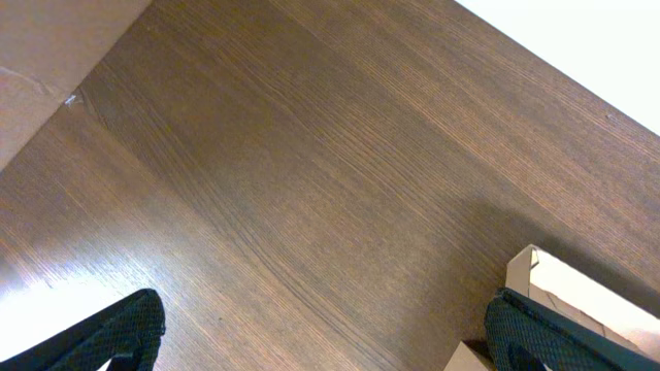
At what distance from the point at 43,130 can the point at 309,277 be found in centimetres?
42.7

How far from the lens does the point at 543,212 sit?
15.28 inches

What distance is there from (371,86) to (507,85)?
168 mm

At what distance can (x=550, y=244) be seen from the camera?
383 millimetres

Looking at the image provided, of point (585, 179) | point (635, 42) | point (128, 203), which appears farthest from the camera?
point (128, 203)

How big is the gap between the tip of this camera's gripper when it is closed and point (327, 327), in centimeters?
32.6

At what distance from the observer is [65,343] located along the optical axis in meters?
0.06

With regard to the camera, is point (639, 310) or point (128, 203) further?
point (128, 203)

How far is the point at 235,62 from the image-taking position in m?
0.45

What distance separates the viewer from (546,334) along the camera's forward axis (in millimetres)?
70

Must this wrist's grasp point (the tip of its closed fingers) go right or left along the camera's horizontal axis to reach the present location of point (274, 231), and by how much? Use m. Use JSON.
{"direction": "left", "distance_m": 0.069}

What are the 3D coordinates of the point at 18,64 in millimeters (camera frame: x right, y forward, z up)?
(-373, 395, 145)

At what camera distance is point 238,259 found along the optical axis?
41.4 cm

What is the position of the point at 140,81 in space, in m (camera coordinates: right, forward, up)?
(-0.265, 0.462, 0.145)

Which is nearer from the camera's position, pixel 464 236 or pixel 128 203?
pixel 464 236

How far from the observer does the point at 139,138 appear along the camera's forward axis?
0.45 m

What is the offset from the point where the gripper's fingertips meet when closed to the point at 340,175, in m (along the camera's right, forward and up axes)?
(0.013, 0.322, 0.047)

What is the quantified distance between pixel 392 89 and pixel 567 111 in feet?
0.70

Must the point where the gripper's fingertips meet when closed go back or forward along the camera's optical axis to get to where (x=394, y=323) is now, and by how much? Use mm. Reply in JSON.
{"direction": "forward", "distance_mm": 292}

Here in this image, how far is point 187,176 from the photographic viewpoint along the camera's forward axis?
436 mm

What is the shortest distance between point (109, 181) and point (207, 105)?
167 millimetres

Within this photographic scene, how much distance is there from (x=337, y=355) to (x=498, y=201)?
26.1 centimetres

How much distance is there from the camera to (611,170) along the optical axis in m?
0.39

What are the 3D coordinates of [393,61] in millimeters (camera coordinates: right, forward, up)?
(80, 432, 162)

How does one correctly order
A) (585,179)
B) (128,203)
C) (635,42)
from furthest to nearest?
(128,203) > (585,179) > (635,42)

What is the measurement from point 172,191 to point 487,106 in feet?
1.36

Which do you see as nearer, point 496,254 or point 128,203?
point 496,254
